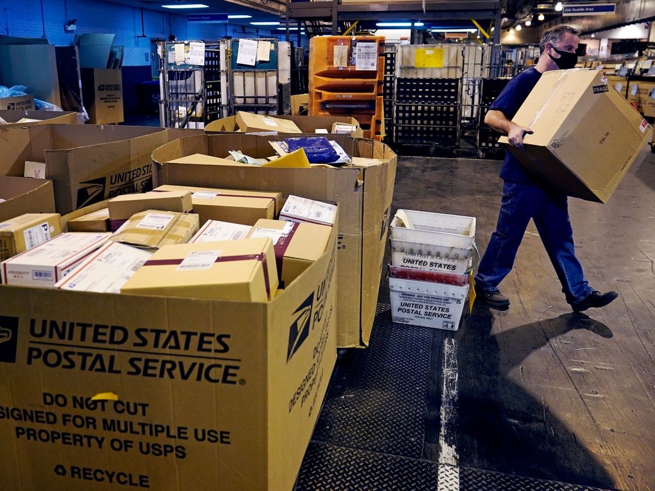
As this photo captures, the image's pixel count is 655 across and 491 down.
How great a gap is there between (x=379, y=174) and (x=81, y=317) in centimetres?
134

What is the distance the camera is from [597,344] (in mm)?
2705

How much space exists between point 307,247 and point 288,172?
1.94 ft

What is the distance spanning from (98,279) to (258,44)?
19.7 ft

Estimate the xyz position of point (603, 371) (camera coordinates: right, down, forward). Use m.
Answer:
(1.21, 0.55, 2.46)

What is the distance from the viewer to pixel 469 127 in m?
10.1

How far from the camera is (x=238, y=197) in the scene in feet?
6.30

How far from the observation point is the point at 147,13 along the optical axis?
1471cm

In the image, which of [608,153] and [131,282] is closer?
[131,282]

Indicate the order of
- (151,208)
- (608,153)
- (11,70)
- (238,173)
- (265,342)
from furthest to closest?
(11,70)
(608,153)
(238,173)
(151,208)
(265,342)

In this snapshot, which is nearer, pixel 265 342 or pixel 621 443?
pixel 265 342

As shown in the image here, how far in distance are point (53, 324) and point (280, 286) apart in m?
0.57

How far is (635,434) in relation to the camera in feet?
6.69

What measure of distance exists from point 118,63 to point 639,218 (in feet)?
28.9

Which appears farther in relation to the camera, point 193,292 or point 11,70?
point 11,70

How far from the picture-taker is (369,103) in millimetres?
6615

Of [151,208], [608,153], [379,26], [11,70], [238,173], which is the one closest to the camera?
[151,208]

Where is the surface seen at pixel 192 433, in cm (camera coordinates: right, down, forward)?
(-28, 39, 115)

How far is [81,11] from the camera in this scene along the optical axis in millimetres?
11393

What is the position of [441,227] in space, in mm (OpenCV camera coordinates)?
(648, -103, 3160)

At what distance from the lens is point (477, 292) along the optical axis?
3.19 meters

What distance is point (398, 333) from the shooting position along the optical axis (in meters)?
2.76

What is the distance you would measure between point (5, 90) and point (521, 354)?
5.25 m
